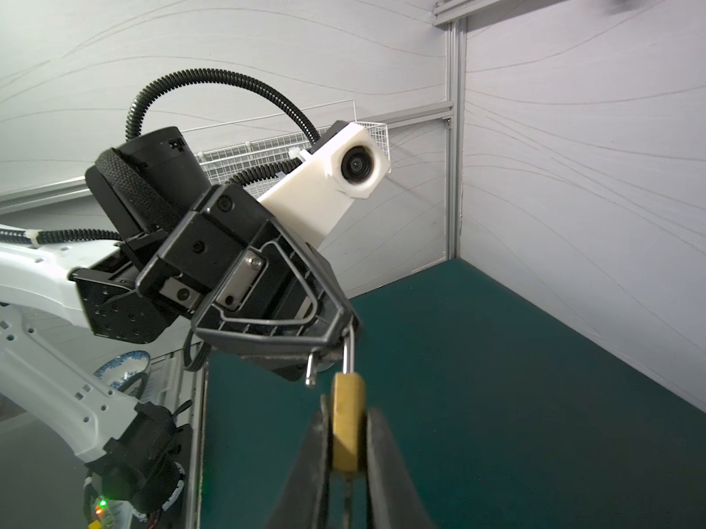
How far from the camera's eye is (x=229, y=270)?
0.150 metres

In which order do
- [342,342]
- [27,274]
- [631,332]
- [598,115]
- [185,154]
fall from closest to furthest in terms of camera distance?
[342,342], [185,154], [27,274], [598,115], [631,332]

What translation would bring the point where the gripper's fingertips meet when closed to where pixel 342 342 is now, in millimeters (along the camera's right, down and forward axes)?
(-1, -23, 7)

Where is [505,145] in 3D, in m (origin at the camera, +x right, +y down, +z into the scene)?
(0.329, -0.242, 0.645)

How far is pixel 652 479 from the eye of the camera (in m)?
0.392

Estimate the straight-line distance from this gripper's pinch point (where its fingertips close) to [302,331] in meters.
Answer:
0.033

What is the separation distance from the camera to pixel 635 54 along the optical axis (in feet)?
1.331

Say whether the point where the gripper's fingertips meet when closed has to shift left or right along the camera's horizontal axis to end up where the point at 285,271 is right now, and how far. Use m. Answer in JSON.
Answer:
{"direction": "left", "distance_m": 0.032}

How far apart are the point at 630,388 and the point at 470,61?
2.193 feet

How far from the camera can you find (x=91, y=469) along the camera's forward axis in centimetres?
35.2

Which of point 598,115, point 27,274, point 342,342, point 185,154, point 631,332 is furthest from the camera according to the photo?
point 631,332

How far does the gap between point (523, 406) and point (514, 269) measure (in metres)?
0.330

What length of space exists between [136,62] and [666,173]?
83.3 cm

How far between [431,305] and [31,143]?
32.10 inches

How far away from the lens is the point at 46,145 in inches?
19.16

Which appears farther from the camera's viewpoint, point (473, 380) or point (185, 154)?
point (473, 380)

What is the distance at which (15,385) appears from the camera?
310 mm

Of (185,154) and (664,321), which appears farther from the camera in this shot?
(664,321)

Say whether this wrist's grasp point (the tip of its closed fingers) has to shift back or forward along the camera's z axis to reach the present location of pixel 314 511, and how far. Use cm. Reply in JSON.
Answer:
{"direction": "back", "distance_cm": 3.1}

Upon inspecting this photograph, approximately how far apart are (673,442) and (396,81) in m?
0.749

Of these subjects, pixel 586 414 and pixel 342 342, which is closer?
pixel 342 342

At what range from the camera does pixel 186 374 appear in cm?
64.9

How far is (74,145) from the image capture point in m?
0.500

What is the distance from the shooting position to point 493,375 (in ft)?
1.801

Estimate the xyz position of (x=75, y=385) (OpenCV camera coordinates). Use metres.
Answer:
(-0.326, 0.133, 0.350)

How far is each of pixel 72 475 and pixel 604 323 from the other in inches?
37.68

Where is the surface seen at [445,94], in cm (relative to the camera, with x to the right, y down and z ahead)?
(22.6, -38.9, 71.9)
